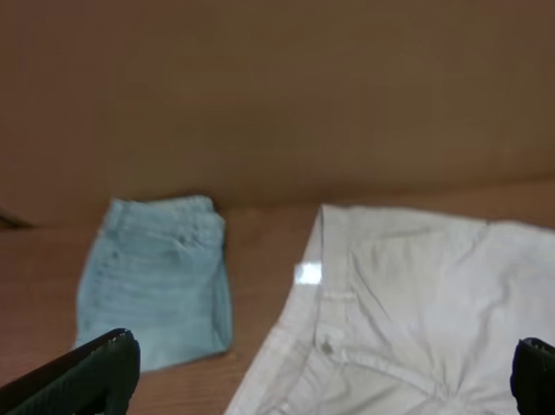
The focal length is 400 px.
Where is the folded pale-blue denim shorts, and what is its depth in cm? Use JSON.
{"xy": [159, 277], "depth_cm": 61.0}
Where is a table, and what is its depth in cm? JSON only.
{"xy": [267, 266], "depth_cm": 64.1}
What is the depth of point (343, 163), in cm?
61.2
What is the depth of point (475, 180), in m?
0.69
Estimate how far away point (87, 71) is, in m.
0.42
